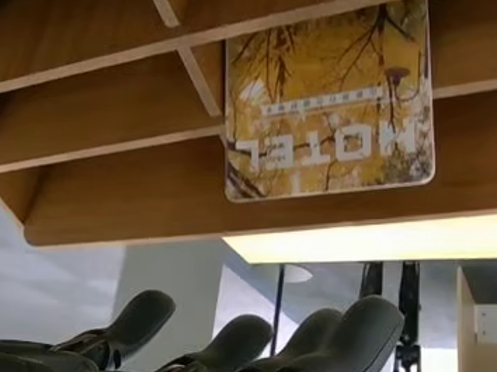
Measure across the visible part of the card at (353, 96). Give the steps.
Physical span ~ 5.1 cm
Edge pixels: (225, 109), (432, 89)
Apparent span = sqrt((432 - 225)**2 + (109 - 89)**2) = 208 px
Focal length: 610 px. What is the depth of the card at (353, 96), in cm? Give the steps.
Depth = focal length * physical span / apparent span = 610 * 5.1 / 208 = 15.0 cm
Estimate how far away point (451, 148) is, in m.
0.156
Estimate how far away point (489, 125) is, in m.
0.154
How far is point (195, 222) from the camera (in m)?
0.180
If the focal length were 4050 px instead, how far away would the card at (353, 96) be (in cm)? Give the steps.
Depth = focal length * physical span / apparent span = 4050 * 5.1 / 208 = 99.3 cm
